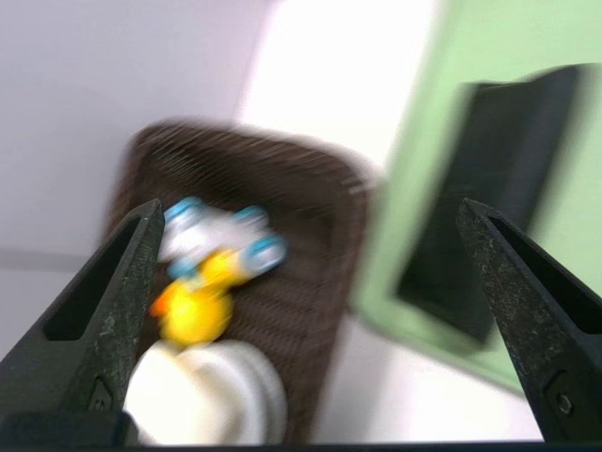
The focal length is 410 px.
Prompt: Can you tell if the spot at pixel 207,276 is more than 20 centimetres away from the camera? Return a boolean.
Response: True

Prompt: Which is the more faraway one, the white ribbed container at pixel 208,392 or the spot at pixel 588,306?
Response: I think the white ribbed container at pixel 208,392.

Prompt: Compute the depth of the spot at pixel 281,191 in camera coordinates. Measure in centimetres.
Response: Maybe 30.7 centimetres.

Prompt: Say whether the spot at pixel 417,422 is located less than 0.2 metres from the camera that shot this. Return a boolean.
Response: False

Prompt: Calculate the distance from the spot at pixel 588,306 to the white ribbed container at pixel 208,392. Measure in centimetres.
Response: It's about 27.0 centimetres.

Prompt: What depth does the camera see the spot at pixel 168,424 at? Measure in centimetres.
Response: It's 30.2 centimetres away.

